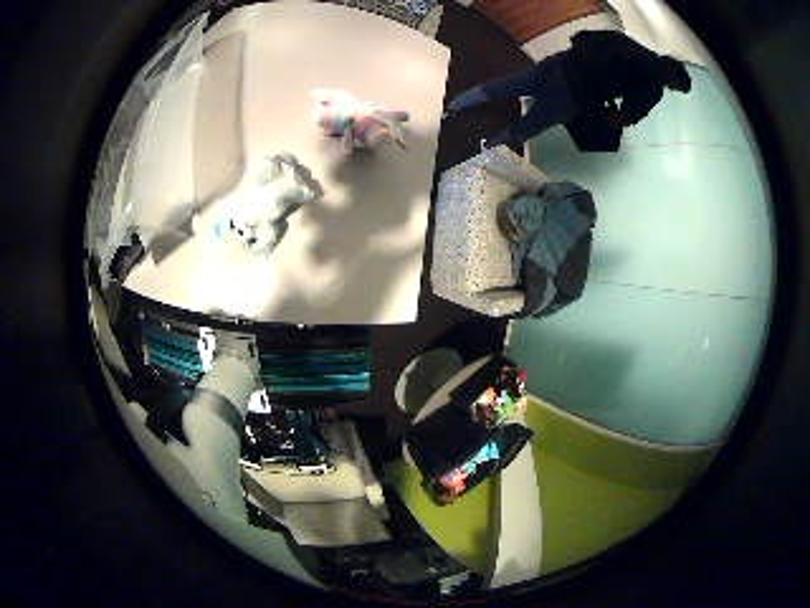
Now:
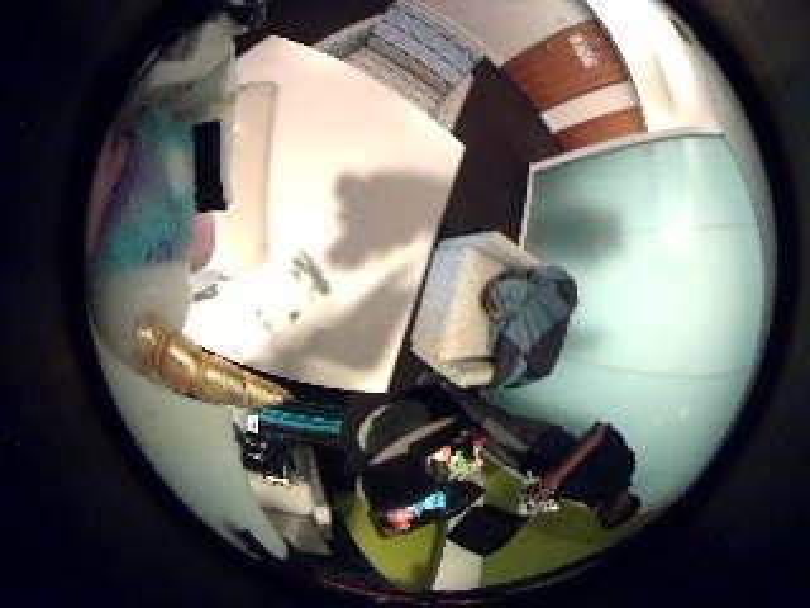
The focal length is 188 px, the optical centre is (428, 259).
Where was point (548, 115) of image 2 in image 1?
[528, 46]
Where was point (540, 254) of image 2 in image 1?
[546, 180]
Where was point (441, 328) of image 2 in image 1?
[460, 257]
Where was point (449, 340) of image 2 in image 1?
[470, 270]
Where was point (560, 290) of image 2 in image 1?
[578, 204]
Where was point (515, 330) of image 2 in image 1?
[538, 252]
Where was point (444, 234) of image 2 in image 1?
[443, 168]
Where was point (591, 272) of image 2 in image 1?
[599, 191]
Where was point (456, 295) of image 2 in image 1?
[470, 220]
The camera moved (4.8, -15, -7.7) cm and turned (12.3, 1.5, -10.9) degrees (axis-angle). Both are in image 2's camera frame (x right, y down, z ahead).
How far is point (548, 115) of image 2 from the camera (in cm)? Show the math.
In image 1: (528, 46)
Lens distortion: too large to triangulate
Estimated depth ≈ 298.2 cm
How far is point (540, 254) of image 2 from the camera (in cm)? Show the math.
In image 1: (546, 180)
Lens distortion: too large to triangulate
Estimated depth ≈ 192.7 cm
